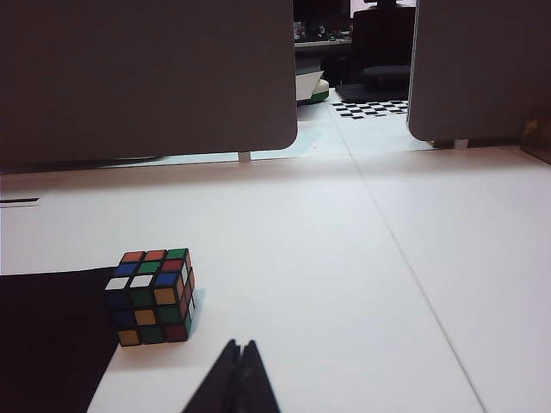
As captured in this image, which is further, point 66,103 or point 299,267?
point 66,103

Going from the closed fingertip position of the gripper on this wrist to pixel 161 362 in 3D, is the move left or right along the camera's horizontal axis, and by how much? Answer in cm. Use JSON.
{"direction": "left", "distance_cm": 8.6}

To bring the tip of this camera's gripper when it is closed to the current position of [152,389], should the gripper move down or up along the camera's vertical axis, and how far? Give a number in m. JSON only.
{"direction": "down", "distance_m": 0.099}

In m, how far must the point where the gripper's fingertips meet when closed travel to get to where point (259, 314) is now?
0.268

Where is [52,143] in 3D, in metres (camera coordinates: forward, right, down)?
(0.709, -0.410, -0.112)

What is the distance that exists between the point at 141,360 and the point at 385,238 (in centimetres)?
28.9

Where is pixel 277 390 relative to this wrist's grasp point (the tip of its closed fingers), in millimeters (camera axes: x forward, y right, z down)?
(188, 7, 96)

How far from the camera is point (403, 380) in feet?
0.934

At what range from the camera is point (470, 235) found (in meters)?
0.458

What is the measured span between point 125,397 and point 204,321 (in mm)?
87

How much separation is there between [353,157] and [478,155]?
217 millimetres

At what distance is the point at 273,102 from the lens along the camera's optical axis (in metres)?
0.677

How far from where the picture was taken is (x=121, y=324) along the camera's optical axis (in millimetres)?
320

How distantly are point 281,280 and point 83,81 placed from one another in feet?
1.650

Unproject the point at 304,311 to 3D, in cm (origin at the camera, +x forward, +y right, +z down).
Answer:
(35.7, 2.2, 9.7)

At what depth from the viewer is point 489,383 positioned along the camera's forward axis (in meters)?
0.278

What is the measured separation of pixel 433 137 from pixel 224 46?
40.1cm

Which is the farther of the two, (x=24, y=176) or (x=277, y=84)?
(x=24, y=176)

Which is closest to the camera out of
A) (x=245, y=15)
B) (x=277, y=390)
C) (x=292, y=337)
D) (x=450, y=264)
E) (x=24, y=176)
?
(x=277, y=390)

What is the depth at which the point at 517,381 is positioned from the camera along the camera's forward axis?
0.913 ft

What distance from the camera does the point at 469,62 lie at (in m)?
0.654

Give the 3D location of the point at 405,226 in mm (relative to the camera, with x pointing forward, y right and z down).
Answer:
(485, 154, 27)

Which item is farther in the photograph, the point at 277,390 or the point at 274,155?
the point at 274,155

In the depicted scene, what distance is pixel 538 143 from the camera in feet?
2.188

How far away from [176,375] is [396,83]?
111.8cm

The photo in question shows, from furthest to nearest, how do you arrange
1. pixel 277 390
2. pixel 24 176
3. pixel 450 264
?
pixel 24 176 → pixel 450 264 → pixel 277 390

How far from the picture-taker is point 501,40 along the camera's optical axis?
63.7cm
